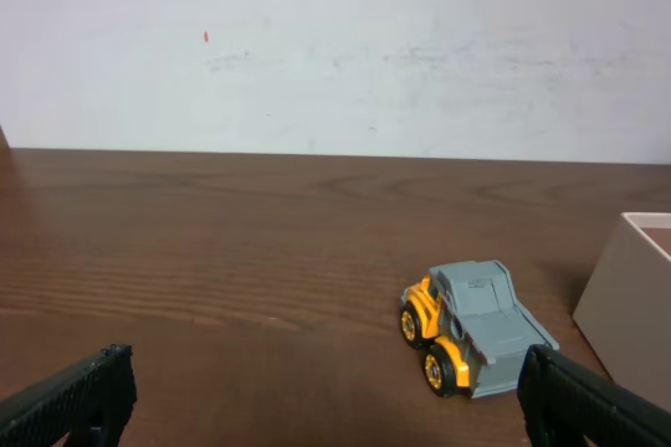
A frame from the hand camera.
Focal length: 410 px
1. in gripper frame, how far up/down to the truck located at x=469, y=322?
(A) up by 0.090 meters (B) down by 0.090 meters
(B) down by 0.090 meters
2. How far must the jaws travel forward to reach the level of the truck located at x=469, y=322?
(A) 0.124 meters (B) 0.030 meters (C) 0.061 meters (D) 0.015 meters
(A) 0.124 meters
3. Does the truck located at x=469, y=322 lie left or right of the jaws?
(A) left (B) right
(B) right
